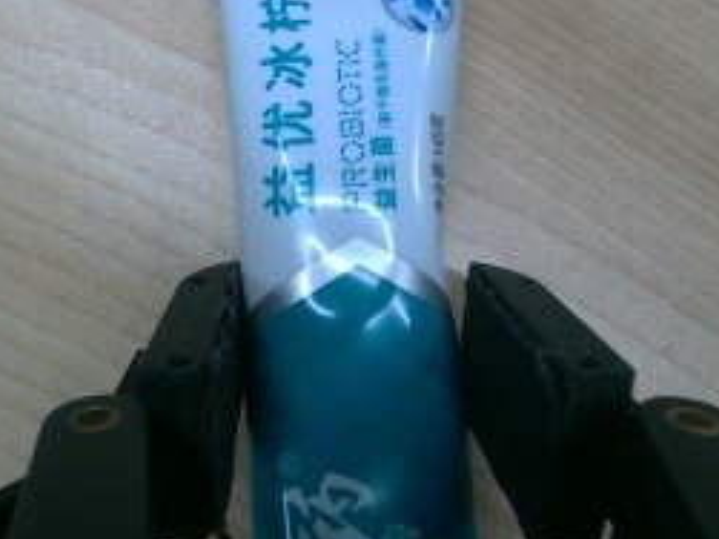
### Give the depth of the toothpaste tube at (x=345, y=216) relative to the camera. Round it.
0.08 m

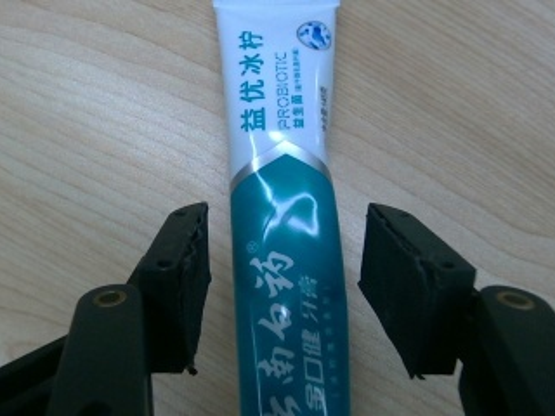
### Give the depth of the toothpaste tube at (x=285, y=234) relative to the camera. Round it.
0.11 m

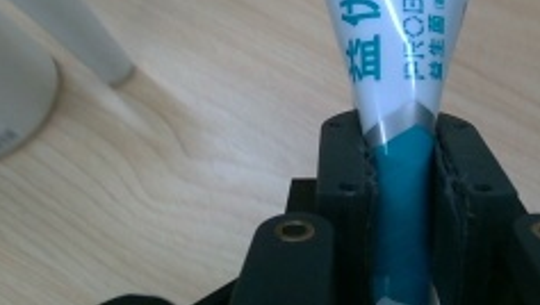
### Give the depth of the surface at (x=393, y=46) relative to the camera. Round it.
0.08 m

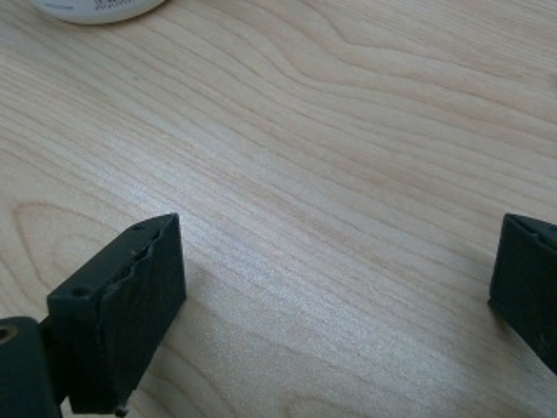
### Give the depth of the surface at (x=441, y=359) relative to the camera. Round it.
0.09 m

